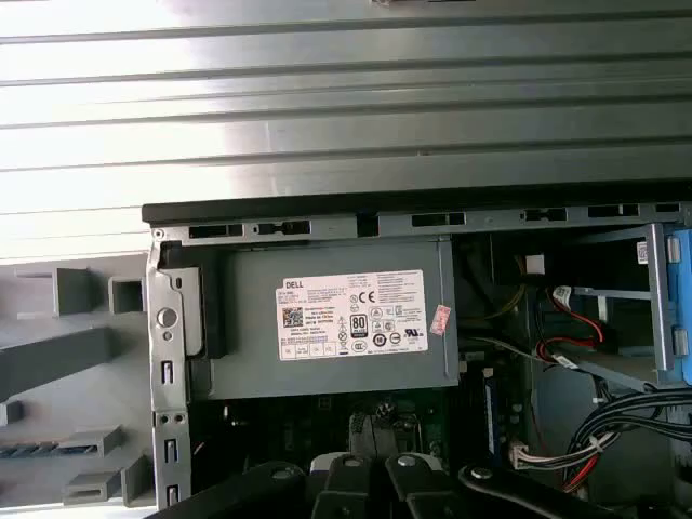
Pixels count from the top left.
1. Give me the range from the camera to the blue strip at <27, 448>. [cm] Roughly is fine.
36 cm
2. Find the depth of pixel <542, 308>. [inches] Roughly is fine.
14 in
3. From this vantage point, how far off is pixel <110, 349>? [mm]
369 mm
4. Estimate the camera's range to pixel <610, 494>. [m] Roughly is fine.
0.38 m
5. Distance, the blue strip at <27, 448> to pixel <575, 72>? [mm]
585 mm
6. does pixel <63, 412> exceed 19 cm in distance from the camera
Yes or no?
Yes
